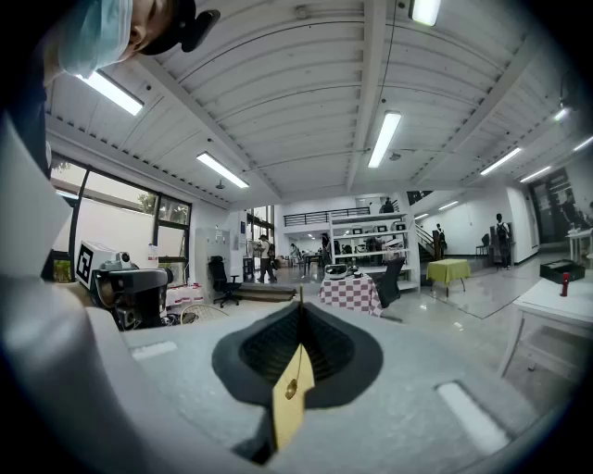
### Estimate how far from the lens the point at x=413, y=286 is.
263.1 centimeters

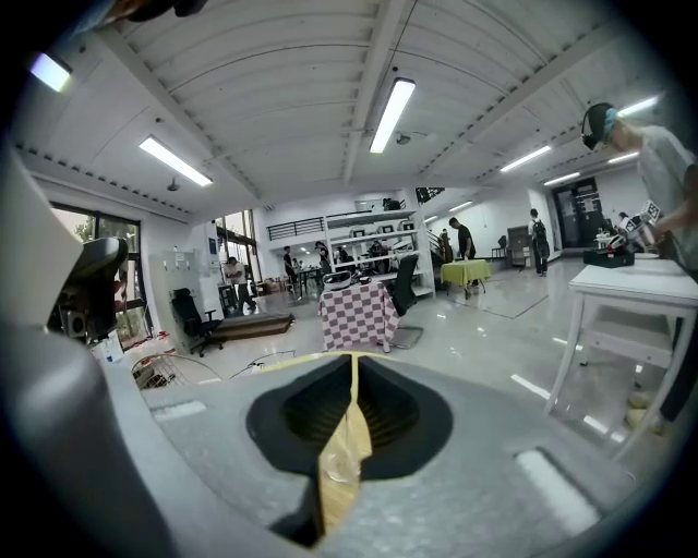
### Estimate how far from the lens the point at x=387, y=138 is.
179.7 centimeters

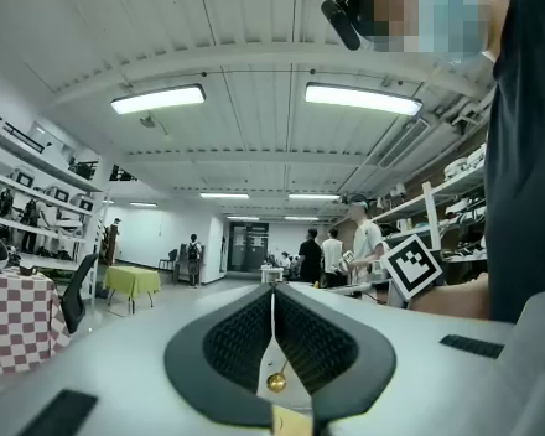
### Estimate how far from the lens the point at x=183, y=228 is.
498.3 centimeters

